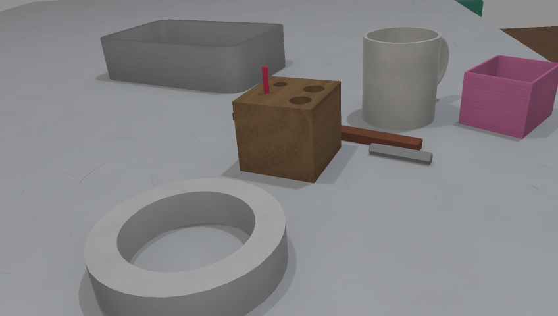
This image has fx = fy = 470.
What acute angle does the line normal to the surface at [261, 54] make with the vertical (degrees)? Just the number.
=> 90
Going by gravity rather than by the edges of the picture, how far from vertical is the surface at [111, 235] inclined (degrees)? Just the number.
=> 90
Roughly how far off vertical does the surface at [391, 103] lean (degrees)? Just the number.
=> 0
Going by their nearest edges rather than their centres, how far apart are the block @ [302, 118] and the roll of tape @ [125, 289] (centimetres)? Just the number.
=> 5.1
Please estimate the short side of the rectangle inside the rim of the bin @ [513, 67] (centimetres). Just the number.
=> 5.1
